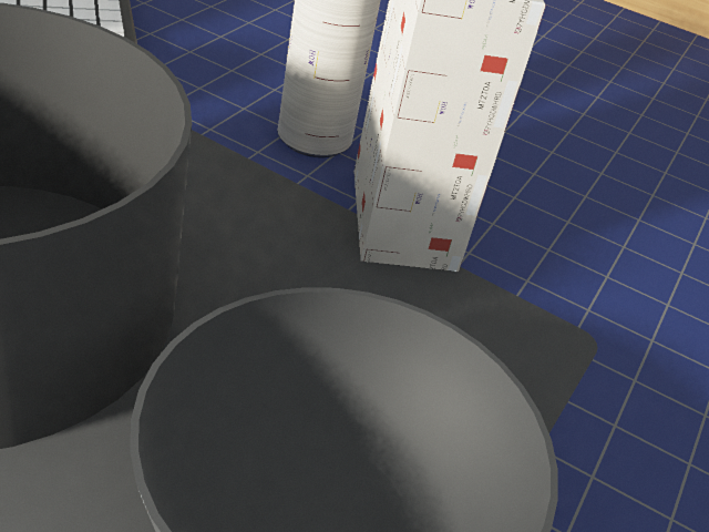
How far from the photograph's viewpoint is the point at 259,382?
0.401m

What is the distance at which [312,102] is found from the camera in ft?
1.857

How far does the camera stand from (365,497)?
0.384m

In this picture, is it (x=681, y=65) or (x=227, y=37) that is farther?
(x=681, y=65)

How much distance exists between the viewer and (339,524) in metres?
0.371

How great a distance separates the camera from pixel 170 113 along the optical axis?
0.424 metres

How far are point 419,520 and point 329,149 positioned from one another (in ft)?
0.945

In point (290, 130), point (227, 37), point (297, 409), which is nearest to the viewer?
point (297, 409)

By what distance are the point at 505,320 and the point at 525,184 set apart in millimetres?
152

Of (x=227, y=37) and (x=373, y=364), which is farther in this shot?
(x=227, y=37)

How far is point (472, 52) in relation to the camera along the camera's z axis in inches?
17.04

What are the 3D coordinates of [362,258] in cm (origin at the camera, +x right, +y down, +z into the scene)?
(0.5, -0.4, 51.5)

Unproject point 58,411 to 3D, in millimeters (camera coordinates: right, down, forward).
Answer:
(-129, 64, 378)

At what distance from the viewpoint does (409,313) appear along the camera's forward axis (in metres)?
0.404

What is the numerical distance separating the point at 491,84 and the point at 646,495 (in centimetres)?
21.7

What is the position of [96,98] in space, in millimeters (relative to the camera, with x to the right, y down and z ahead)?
(-138, -90, 465)

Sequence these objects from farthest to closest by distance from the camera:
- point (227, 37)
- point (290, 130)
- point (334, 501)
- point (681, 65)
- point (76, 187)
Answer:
point (681, 65) → point (227, 37) → point (290, 130) → point (76, 187) → point (334, 501)

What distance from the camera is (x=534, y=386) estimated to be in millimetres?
462

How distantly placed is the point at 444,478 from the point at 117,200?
0.803 feet

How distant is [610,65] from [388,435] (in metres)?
0.524

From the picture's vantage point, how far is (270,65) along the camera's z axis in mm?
688

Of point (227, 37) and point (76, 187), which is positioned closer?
point (76, 187)

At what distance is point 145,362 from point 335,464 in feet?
0.341
